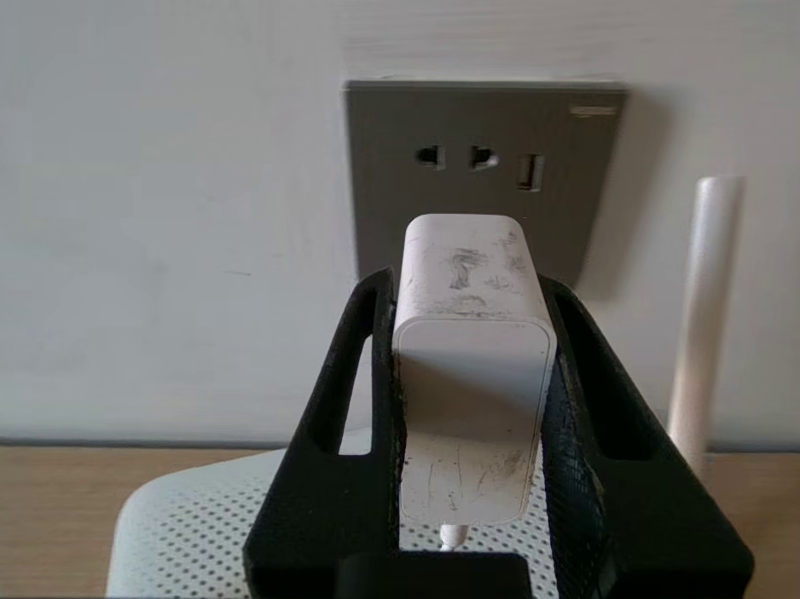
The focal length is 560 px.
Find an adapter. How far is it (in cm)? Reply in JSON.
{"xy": [473, 342], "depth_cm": 9.6}
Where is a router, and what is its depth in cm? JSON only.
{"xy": [211, 527], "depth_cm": 24.8}
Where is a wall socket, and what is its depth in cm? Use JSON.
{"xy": [484, 171], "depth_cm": 18.8}
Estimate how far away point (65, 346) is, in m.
0.258
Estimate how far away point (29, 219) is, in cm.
21.5
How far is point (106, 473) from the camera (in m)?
0.285
